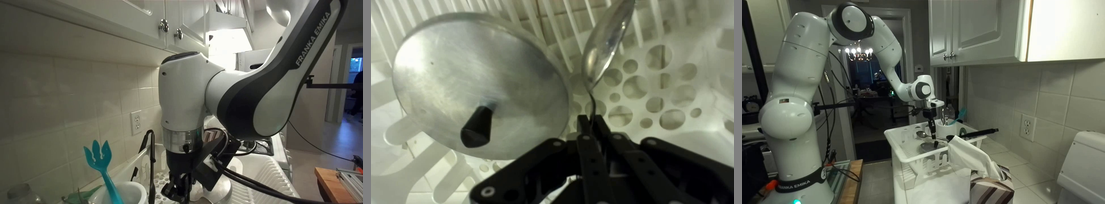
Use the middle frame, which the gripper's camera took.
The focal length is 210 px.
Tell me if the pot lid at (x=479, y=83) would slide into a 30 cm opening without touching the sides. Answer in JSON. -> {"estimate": true}
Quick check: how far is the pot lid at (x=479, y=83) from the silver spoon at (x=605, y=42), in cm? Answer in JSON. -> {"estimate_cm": 10.3}
